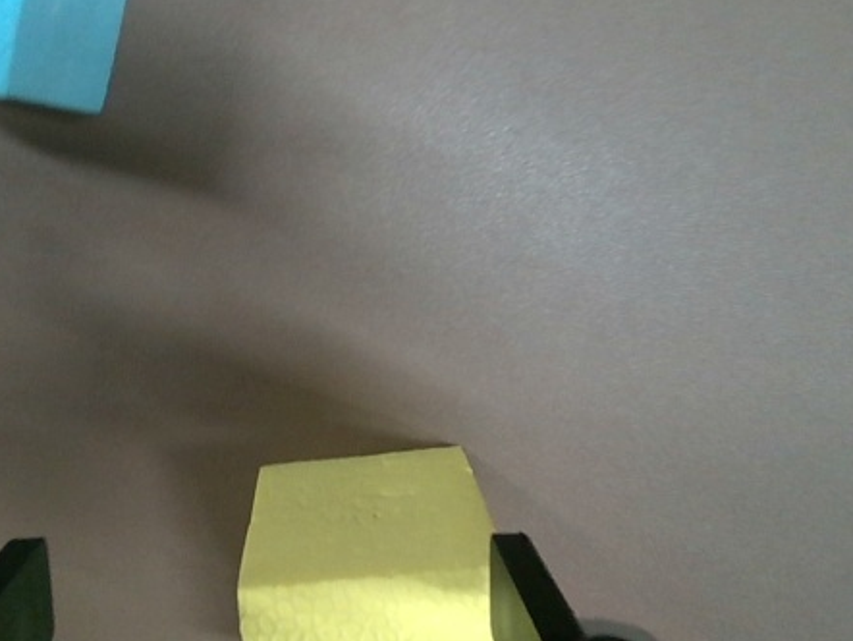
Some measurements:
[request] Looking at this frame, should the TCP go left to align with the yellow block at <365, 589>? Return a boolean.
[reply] False
